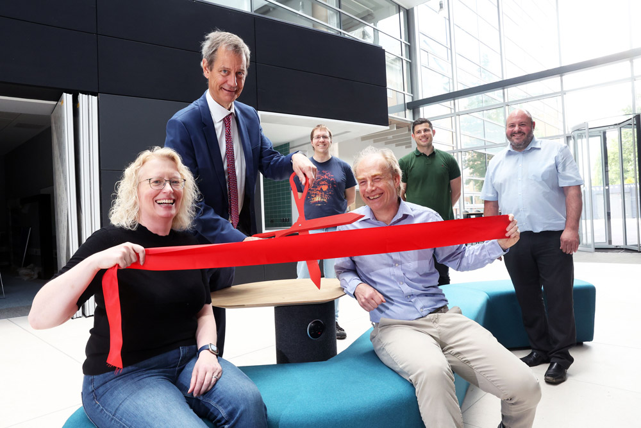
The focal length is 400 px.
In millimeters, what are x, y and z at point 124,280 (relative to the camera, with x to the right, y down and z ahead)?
(-609, 205, 1255)

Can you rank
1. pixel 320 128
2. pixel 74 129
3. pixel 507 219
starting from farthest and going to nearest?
pixel 74 129 > pixel 320 128 > pixel 507 219

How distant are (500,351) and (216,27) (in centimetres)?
514

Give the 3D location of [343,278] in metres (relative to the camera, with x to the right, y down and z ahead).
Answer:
(0.10, 0.27, 1.70)

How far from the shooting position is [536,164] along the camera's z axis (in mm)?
2502

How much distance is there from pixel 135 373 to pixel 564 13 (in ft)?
37.8

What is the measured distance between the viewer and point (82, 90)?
14.1 feet

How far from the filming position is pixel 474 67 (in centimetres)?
1119

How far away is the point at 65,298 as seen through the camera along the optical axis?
113 centimetres

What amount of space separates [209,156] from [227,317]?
113 inches

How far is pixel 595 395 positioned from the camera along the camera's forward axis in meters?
2.15

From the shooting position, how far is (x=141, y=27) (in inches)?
183

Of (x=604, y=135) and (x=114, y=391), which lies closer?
(x=114, y=391)

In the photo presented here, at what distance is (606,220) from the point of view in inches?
338

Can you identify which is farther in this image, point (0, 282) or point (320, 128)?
point (0, 282)

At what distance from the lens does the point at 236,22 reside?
5.39 metres

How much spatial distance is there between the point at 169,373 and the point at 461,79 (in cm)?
1155

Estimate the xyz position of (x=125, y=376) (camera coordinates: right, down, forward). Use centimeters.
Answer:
(-57, 48, 119)

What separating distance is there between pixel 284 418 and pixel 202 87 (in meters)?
4.71

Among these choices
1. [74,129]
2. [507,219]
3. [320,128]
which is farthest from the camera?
[74,129]

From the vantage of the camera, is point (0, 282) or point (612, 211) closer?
point (0, 282)

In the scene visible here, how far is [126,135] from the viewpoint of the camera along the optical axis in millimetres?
4555

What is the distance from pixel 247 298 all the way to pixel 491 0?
11959 mm
